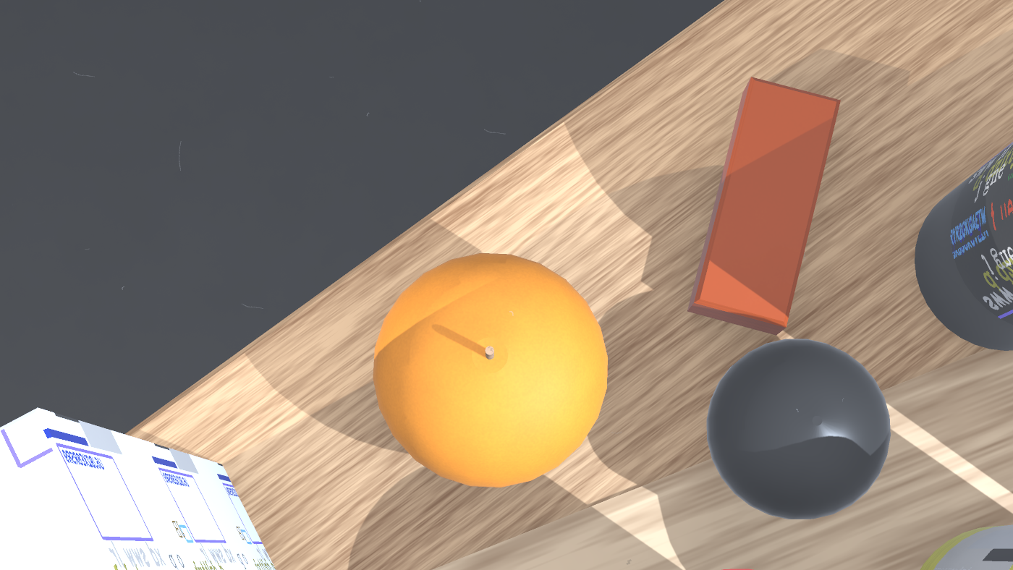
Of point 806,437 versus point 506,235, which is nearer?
point 806,437

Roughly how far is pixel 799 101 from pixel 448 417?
16.5cm

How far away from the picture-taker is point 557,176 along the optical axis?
495 millimetres

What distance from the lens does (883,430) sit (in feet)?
1.42

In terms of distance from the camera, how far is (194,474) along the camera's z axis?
41.5 cm

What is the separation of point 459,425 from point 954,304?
0.17 metres

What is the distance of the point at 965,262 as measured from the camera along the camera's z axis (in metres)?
0.44

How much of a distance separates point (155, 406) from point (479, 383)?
35.09 inches

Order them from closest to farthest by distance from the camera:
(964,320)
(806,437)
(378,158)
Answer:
(806,437) < (964,320) < (378,158)

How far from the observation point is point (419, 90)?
1.30 meters

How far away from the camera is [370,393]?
0.48 metres

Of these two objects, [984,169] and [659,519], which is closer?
[984,169]

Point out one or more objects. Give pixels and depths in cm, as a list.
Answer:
- ball [798, 429]: 42.2 cm

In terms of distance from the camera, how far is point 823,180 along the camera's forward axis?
49.5cm

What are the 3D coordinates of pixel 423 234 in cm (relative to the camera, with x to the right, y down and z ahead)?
(-2.9, -1.8, 49.1)

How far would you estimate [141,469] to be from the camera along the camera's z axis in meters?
0.35

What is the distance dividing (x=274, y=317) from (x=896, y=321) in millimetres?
849

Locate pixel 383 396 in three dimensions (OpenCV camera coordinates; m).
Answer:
(-0.037, 0.034, 0.433)
